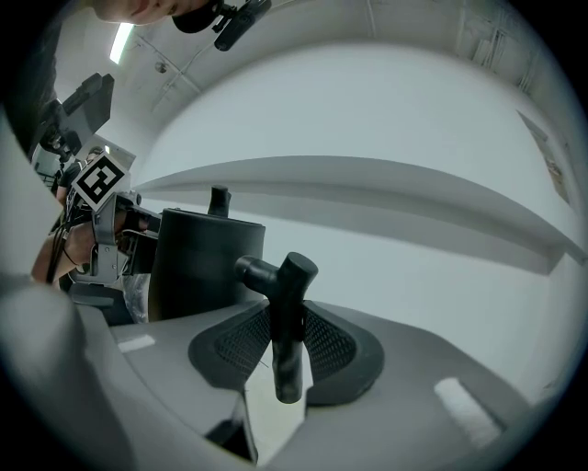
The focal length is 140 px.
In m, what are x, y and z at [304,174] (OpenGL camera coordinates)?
(0.043, 0.208, -0.467)

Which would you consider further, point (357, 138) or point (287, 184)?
point (287, 184)

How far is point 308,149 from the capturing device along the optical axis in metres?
0.365

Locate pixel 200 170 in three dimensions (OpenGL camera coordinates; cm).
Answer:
(-47.2, 32.4, -60.8)

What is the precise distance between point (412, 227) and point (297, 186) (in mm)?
445

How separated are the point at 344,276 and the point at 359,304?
10.4 cm

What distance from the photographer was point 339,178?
0.429 m

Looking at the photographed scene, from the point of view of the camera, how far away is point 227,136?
0.542 meters

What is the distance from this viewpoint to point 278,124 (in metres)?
0.436

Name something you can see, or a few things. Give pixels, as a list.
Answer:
- handle (287,275)

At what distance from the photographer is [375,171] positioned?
13.37 inches

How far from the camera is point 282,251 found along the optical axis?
20.12 inches

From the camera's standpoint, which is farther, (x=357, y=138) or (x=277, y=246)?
(x=277, y=246)

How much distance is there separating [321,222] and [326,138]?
269mm

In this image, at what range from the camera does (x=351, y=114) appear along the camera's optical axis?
1.130 feet

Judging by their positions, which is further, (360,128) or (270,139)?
(270,139)

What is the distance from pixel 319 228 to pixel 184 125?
5.405ft

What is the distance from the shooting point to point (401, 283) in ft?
1.153
